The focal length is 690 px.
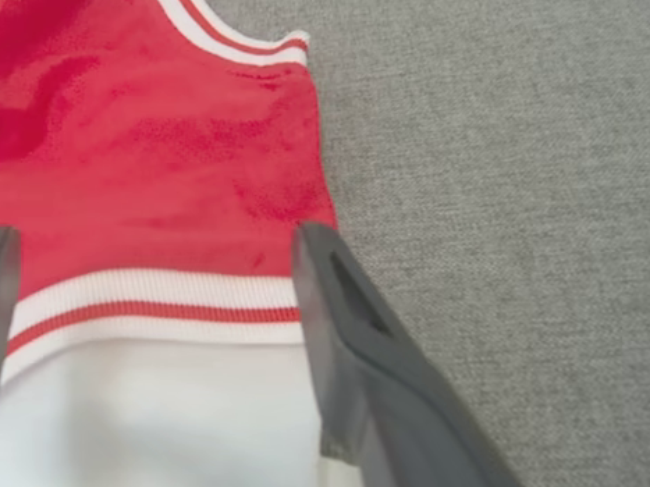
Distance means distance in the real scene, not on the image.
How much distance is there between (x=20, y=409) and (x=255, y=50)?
12.3 centimetres

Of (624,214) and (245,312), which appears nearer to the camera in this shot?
(245,312)

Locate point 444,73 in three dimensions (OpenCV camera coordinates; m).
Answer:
(0.032, -0.047, 0.199)

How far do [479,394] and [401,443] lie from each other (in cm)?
7.1

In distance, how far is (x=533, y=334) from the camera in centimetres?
15.1

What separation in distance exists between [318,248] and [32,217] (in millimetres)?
95

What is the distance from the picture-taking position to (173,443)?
0.420ft

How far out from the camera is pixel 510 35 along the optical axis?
20.6cm

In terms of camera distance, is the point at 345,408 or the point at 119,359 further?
the point at 119,359

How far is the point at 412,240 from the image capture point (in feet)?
0.544

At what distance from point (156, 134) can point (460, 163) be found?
8.0 cm

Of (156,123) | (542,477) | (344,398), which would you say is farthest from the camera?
(156,123)

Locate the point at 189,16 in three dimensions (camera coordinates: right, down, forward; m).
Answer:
(-0.043, -0.073, 0.214)

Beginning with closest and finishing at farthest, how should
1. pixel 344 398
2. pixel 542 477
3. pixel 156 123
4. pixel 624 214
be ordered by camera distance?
pixel 344 398 → pixel 542 477 → pixel 624 214 → pixel 156 123

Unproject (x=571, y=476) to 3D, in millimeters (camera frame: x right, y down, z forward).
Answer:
(43, 42, 135)

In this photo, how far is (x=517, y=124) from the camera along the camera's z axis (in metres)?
0.184

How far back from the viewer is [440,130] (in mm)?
185

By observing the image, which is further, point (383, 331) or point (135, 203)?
point (135, 203)

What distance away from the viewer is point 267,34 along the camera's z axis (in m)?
0.219

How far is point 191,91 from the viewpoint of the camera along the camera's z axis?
191mm

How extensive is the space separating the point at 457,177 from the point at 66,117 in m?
0.115

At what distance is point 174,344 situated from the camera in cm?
14.1

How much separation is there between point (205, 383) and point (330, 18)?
134mm
